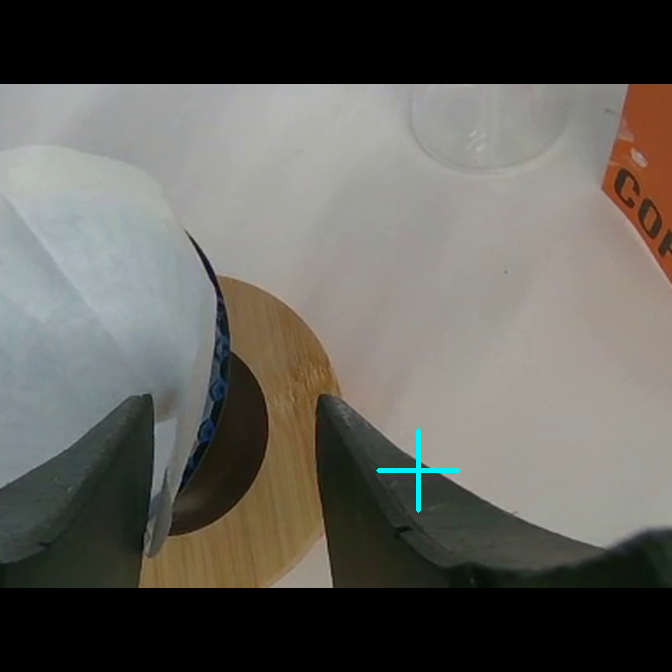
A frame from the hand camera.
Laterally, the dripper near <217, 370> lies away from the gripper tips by 0.3 cm to the left.
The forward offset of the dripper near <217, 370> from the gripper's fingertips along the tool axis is 0.7 cm.
